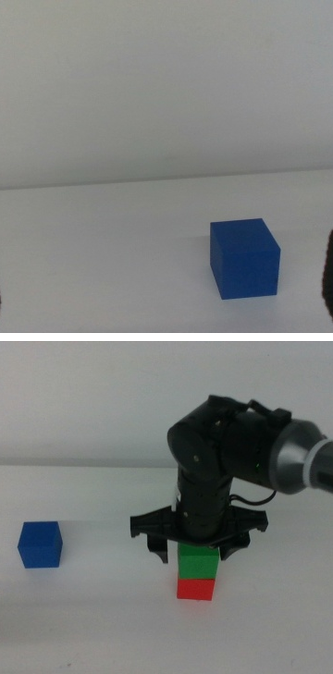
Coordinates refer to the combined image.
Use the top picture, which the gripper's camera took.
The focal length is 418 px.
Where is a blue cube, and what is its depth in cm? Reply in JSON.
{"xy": [245, 257], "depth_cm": 35.5}
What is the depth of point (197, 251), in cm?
44.2
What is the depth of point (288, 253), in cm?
43.0
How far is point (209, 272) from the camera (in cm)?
41.0
